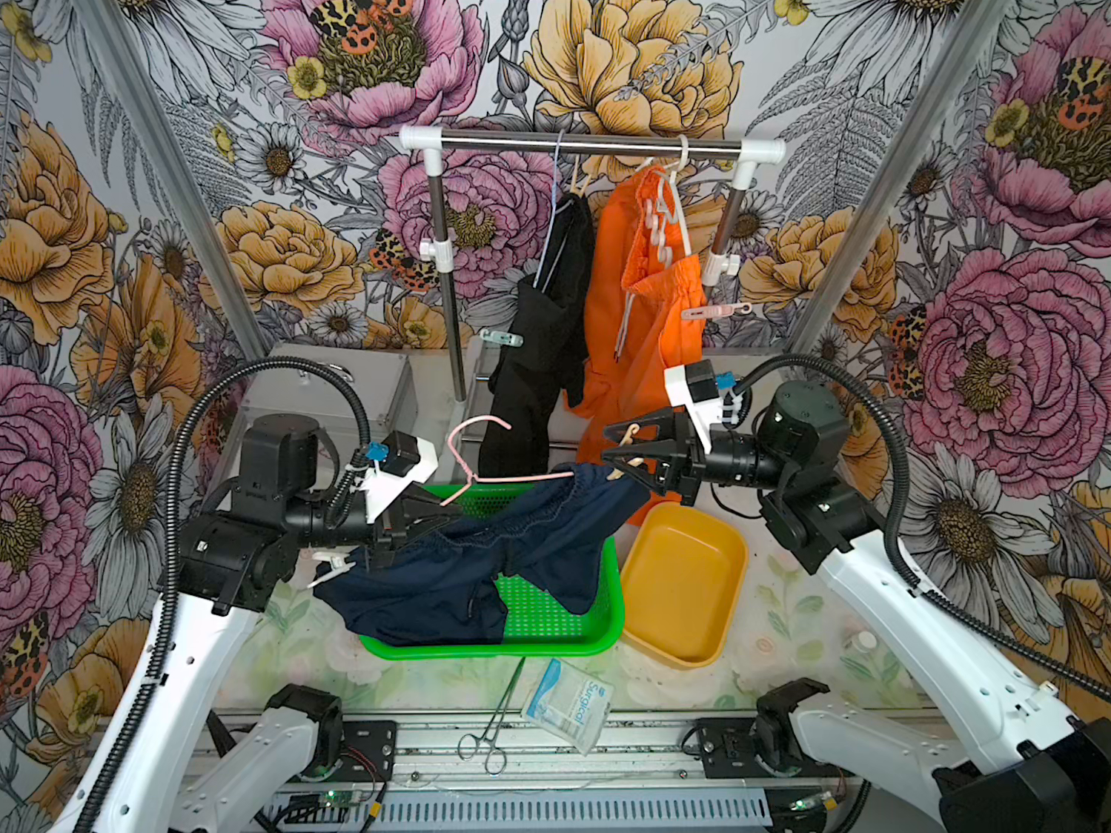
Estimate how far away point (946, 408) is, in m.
0.859
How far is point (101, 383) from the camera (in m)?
0.786
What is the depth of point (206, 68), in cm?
83.6
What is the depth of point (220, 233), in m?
1.043
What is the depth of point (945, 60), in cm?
81.5
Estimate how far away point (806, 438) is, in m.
0.518
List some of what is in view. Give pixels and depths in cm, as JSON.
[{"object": "surgical mask packet", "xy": [571, 704], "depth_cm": 78.9}, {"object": "white hanger", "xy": [680, 210], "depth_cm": 70.4}, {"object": "metal surgical scissors", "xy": [495, 761], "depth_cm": 75.1}, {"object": "pink clothespin", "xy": [691, 313], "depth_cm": 67.5}, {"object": "yellow plastic tray", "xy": [685, 568], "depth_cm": 93.0}]
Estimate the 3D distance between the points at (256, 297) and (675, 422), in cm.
92.1
